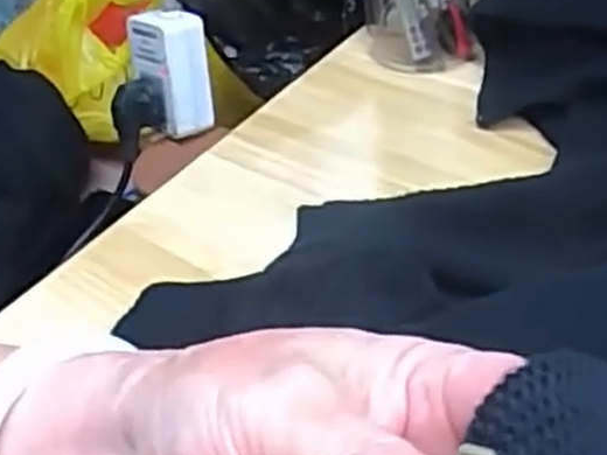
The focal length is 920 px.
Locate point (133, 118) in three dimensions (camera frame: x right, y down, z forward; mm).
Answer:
(-127, -81, 678)

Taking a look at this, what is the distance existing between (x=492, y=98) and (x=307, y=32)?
0.17 metres

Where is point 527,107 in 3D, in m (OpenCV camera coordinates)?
(0.136, -0.073, 0.560)

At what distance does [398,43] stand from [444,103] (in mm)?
92

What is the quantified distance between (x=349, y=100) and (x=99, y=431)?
1.389ft

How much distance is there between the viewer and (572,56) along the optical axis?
1.820ft

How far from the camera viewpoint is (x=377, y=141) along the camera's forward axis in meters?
0.59

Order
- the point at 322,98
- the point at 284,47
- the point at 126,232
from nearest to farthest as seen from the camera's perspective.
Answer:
the point at 126,232 < the point at 322,98 < the point at 284,47

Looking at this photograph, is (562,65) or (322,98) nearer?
(562,65)

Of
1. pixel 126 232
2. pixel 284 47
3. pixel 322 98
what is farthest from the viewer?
pixel 284 47

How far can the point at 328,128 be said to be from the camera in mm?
603

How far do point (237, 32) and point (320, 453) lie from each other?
0.54 m

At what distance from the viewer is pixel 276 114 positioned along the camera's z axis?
626 mm

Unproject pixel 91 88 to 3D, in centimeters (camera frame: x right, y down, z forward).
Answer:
(-19.6, -12.9, 83.9)

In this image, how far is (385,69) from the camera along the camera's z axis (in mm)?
651

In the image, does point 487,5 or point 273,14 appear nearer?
point 487,5

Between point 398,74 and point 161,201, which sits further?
point 398,74

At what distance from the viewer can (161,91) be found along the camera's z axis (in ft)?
2.18

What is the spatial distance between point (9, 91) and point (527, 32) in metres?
0.51

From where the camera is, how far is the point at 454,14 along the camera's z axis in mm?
615

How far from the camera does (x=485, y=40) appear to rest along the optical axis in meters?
0.59

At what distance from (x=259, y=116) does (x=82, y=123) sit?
297mm

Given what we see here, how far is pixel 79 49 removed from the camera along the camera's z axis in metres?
0.83
